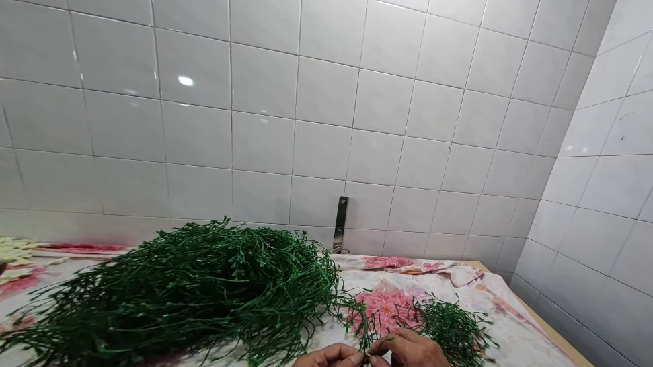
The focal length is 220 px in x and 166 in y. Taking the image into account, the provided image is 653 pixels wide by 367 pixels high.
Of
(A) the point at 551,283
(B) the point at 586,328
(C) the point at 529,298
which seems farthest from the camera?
(C) the point at 529,298

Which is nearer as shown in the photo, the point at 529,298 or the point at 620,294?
the point at 620,294

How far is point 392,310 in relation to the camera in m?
0.41

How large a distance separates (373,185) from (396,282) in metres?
0.36

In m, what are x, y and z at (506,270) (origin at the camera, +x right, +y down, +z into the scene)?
(0.672, 0.450, 0.628)

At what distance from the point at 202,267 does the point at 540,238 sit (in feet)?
2.98

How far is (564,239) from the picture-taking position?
44.4cm

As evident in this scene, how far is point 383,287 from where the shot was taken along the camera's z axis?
506mm

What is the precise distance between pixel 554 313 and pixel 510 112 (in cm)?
83.5

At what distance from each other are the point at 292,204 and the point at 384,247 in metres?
0.34

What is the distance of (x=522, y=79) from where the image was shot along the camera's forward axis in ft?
1.70

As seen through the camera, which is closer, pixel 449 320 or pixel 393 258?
pixel 449 320

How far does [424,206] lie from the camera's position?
0.64 m

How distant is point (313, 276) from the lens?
397 millimetres

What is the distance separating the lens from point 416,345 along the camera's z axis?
0.23m

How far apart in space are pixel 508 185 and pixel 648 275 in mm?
437

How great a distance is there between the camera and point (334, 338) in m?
0.37

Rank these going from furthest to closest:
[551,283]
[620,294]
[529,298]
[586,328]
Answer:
[529,298], [551,283], [586,328], [620,294]

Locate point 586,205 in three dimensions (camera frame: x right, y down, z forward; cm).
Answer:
(71.1, 6.9, 39.8)

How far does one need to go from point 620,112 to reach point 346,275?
917 mm

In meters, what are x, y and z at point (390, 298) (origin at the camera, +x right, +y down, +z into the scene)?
(0.136, 0.352, 0.456)

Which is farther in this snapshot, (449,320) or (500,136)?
(500,136)

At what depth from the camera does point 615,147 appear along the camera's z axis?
35.2cm
